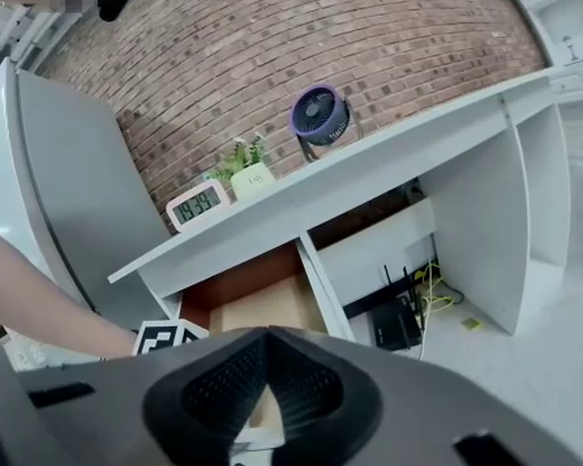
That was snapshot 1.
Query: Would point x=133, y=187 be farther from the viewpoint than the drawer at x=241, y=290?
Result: yes
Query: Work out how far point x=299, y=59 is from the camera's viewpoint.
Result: Roughly 68.5 centimetres.
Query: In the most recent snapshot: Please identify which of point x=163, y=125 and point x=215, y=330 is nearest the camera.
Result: I'd say point x=215, y=330.
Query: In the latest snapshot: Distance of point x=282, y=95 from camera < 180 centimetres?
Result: yes
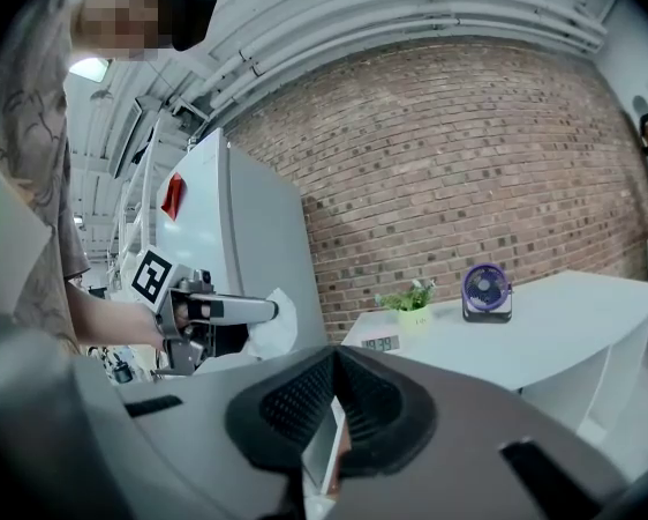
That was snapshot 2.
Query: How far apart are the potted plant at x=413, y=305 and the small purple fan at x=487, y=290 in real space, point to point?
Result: 25.2 centimetres
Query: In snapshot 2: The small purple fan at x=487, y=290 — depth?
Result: The depth is 40.9 centimetres.
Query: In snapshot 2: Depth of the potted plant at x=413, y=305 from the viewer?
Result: Maybe 56.3 centimetres.
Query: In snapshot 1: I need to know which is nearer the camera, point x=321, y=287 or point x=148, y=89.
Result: Point x=321, y=287, by the look of it.
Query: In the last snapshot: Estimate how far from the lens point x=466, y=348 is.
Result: 34.9 centimetres, roughly.
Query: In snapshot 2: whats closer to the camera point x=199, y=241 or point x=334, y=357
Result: That would be point x=334, y=357.
